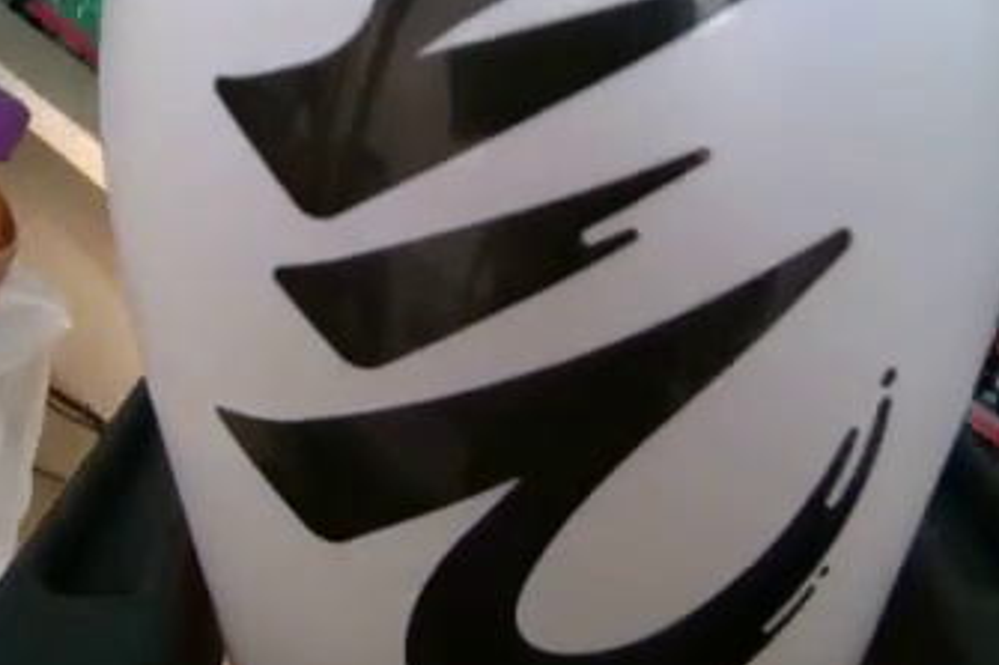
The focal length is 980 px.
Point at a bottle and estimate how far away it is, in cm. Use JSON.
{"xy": [571, 311], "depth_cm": 5.9}
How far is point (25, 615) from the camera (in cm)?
7.6
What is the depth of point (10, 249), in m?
0.328
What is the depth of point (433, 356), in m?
0.060
